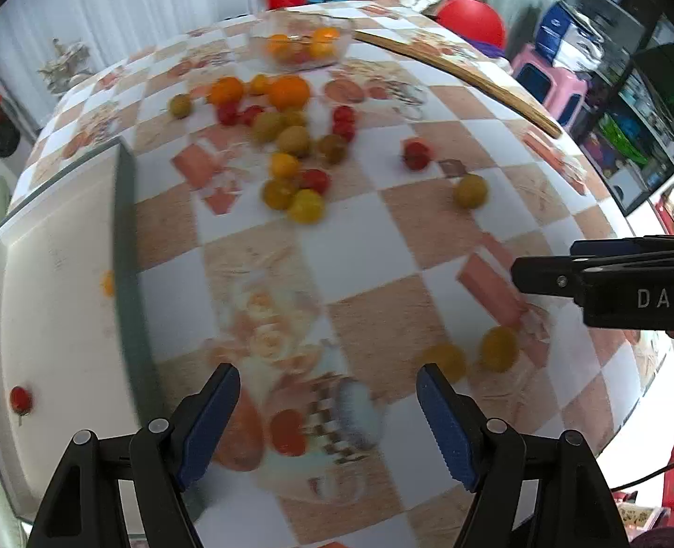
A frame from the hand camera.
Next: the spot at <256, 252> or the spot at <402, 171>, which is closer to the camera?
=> Should be the spot at <256, 252>.
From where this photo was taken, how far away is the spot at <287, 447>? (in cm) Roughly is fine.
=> Its depth is about 13 cm.
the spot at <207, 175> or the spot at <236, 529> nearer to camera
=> That's the spot at <236, 529>.
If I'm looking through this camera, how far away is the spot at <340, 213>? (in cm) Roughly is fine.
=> About 19 cm from the camera.
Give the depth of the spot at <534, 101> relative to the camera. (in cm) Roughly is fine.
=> Close to 28 cm.
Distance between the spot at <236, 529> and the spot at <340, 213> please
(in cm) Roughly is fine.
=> Roughly 21 cm.
